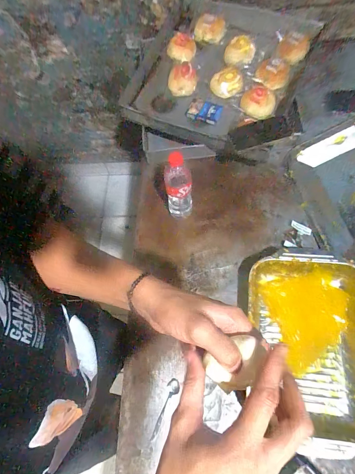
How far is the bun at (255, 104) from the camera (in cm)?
76.0
